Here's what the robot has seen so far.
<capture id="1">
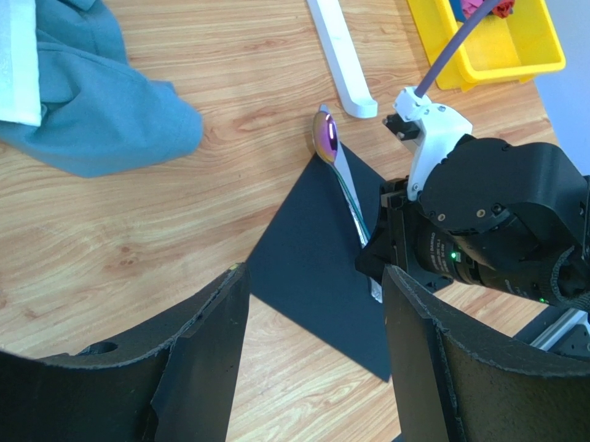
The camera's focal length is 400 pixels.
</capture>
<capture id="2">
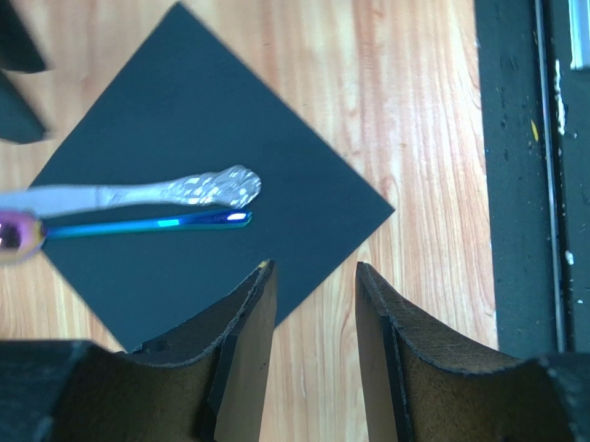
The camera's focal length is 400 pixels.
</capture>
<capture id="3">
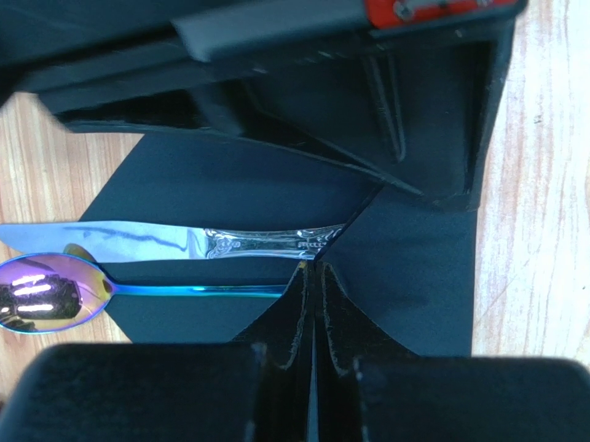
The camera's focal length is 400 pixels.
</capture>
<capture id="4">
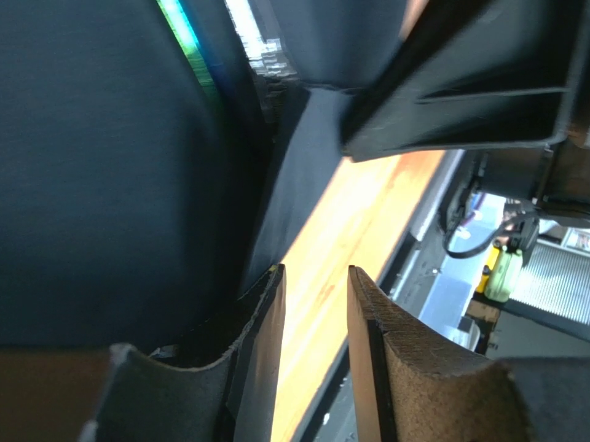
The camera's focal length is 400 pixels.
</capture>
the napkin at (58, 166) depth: 8.2 centimeters
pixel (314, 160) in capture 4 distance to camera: 15.2 centimeters
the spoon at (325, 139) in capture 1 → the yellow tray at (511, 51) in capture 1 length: 44.3 centimeters
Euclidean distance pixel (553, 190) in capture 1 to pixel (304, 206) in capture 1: 26.5 centimeters
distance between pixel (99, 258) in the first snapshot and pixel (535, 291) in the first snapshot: 31.6 centimeters
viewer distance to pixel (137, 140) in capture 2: 27.8 centimeters
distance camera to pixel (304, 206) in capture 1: 41.6 centimeters
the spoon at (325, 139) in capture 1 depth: 40.6 centimeters
